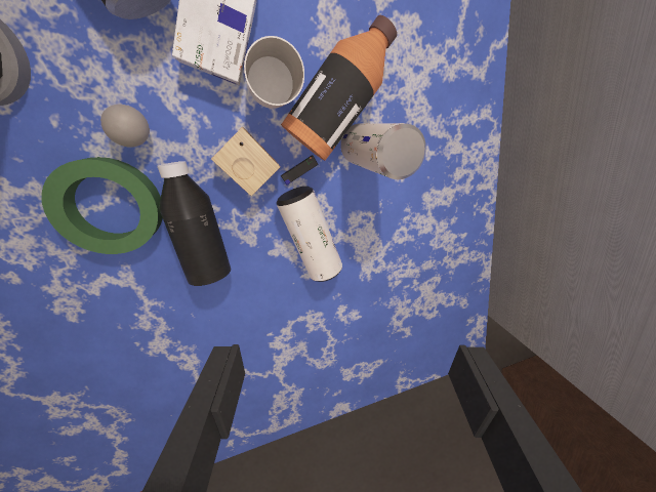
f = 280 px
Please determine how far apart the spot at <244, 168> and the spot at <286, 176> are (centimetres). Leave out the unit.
6.1

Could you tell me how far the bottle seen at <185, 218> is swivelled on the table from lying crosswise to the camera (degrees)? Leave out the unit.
83

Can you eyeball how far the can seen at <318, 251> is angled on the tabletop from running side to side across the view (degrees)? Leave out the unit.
70

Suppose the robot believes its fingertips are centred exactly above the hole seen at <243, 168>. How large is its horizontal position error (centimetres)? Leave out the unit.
5.2

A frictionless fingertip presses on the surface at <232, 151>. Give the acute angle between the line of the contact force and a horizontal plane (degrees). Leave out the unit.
90

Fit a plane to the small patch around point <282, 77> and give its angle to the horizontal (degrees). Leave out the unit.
0

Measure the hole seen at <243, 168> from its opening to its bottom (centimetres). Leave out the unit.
0.5

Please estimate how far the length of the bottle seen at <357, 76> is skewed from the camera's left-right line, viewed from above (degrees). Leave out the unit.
51

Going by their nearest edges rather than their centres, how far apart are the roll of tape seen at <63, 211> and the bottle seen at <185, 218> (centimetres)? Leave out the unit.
0.6

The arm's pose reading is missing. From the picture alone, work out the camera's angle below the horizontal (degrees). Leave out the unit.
63

